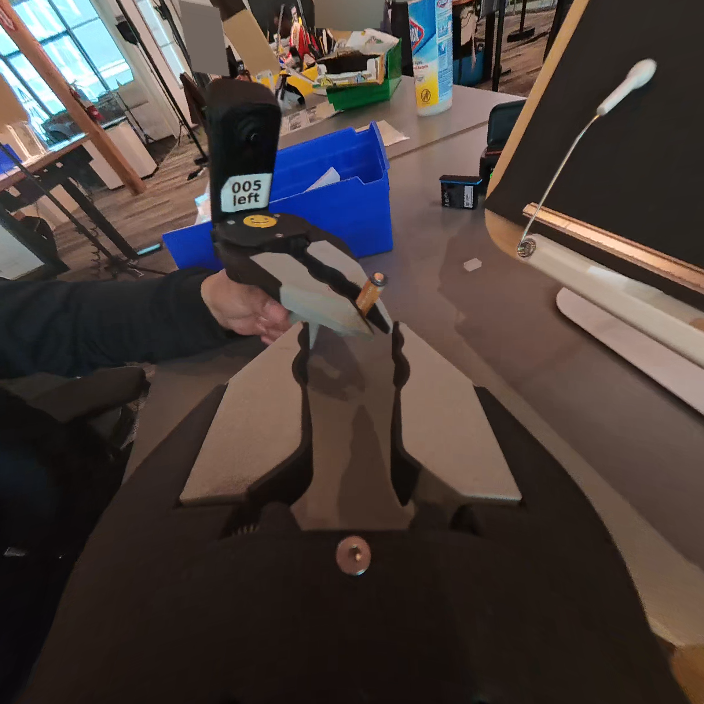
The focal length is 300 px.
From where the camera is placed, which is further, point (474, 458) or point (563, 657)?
point (474, 458)

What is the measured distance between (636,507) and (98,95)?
7.174 metres

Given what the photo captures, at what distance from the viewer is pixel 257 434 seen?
76 mm

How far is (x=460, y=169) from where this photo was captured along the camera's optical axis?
0.494 m

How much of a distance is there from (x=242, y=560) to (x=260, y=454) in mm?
24

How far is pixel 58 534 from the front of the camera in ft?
1.020

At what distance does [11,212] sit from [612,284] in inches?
100.07

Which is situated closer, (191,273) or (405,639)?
(405,639)

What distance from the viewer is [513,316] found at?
27.4cm

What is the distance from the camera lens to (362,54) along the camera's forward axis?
2.643 feet

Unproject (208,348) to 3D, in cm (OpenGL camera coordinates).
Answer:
(-17.0, 0.5, -35.0)

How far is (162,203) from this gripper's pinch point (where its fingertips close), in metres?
4.690

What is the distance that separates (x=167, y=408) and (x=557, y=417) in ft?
1.170

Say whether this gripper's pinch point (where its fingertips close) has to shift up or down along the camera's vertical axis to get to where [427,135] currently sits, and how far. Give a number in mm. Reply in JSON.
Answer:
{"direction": "up", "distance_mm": 453}

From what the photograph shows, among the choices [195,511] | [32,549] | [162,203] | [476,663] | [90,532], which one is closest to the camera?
[476,663]

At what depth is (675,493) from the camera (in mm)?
166

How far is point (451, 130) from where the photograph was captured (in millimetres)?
619

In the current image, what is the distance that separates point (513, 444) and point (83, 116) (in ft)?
18.406

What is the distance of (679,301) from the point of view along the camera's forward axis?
14.0cm

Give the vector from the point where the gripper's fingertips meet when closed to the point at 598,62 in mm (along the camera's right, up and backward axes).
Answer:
(138, 147, -13)

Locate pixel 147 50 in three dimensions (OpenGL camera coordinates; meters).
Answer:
(-2.761, 4.067, -3.983)

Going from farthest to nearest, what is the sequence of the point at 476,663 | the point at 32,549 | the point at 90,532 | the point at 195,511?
the point at 90,532 > the point at 32,549 > the point at 195,511 > the point at 476,663

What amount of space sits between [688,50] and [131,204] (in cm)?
542.4

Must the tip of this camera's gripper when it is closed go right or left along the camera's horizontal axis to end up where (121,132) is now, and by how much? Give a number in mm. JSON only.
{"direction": "left", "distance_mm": 3370}

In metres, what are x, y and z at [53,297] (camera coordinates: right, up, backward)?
(-0.336, 0.061, -0.332)

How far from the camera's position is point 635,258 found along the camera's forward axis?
0.498ft

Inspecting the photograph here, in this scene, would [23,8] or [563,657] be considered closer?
[563,657]
